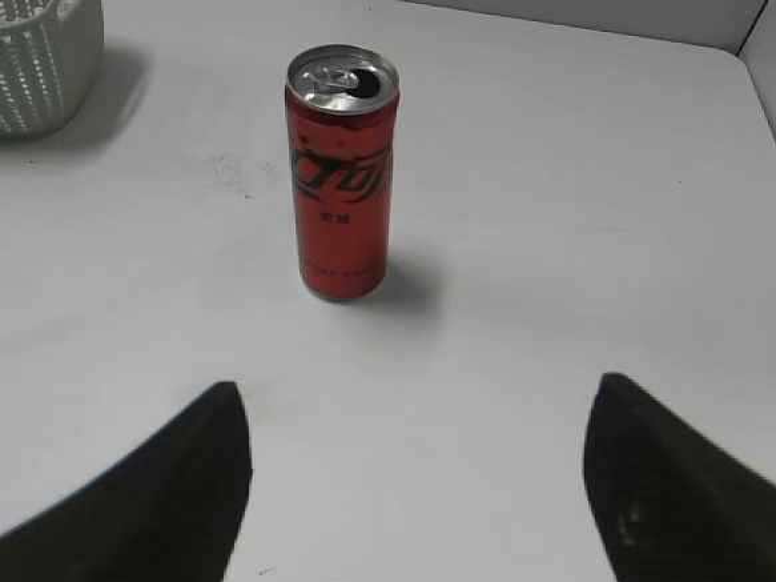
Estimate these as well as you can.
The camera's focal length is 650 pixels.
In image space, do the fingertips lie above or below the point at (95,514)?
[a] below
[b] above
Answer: [b]
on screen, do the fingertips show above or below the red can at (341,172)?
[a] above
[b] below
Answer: [b]
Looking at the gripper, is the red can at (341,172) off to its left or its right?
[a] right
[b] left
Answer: [b]
